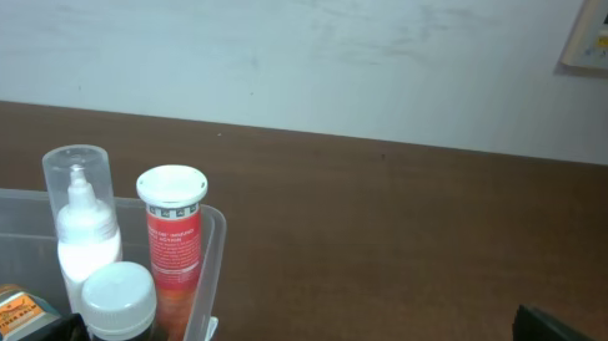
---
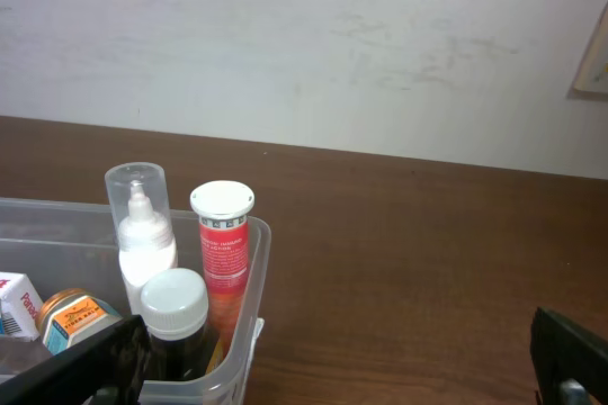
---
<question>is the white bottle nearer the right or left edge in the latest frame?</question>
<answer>Left.</answer>
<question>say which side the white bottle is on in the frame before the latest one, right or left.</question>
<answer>Left.</answer>
